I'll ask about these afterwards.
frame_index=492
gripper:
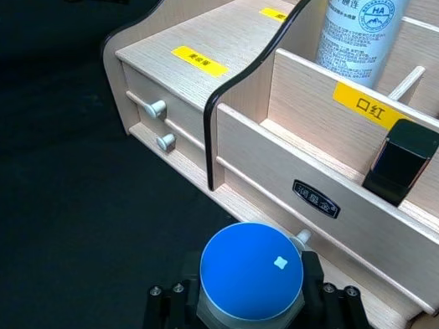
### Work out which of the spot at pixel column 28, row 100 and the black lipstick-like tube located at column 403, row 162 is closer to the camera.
The black lipstick-like tube located at column 403, row 162

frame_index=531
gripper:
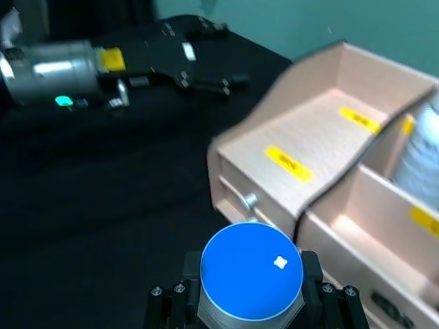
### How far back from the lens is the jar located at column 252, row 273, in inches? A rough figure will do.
Approx. 6 inches

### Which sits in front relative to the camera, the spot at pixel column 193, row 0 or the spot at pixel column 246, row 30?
The spot at pixel column 246, row 30

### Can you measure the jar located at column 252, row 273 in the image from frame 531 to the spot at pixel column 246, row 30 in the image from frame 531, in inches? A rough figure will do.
Approx. 25 inches

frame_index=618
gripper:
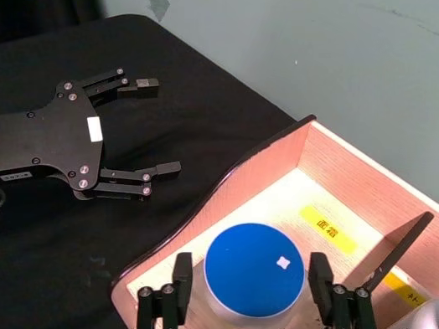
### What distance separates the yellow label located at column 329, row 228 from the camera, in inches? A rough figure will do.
Approx. 10 inches

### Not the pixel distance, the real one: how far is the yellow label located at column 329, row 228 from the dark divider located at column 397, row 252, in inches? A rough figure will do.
Approx. 3 inches

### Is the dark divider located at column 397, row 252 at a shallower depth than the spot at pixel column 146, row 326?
Nope

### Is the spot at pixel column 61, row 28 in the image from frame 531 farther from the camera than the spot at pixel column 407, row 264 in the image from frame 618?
Yep

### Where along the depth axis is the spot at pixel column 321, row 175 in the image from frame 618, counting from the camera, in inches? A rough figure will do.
Approx. 11 inches

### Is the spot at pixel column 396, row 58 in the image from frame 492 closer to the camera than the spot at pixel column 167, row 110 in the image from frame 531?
Yep

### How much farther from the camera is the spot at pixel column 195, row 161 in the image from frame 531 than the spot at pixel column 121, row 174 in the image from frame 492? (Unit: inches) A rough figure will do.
5 inches

